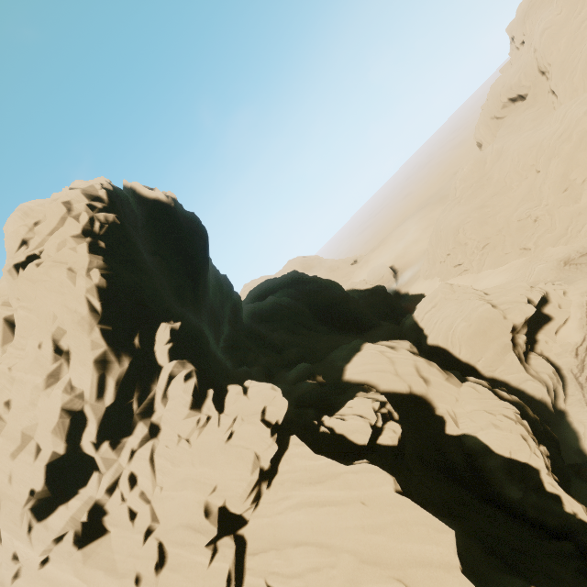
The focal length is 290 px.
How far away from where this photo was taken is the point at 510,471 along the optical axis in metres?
17.3

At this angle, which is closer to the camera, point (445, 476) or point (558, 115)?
point (445, 476)

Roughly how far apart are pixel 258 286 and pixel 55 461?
3937 cm

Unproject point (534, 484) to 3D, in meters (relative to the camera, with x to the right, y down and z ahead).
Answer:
(13.66, 10.85, 16.66)

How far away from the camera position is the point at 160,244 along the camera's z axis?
22531mm

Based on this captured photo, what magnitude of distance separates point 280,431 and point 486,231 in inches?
2020

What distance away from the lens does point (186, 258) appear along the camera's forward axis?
70.4ft

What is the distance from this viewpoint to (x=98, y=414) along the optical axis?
14.0 meters

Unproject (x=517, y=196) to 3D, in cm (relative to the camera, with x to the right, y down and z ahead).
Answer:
(3682, -1589, 4819)

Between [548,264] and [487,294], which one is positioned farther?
[548,264]

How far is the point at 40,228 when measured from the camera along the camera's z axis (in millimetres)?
16391

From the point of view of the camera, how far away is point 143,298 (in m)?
16.0

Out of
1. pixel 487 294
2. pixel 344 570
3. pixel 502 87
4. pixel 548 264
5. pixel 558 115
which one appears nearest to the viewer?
pixel 344 570

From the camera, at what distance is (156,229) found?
22.6 meters

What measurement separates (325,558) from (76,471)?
12087mm

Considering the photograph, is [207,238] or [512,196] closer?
[207,238]

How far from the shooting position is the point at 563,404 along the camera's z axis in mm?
26891

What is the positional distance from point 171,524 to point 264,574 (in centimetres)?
477

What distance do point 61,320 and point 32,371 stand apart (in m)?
2.52

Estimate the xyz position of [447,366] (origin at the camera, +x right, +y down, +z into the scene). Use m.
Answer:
(16.62, 7.89, 31.75)

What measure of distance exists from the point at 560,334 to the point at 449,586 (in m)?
34.3

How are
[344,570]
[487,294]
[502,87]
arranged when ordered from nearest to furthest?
1. [344,570]
2. [487,294]
3. [502,87]

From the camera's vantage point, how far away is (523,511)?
1620cm
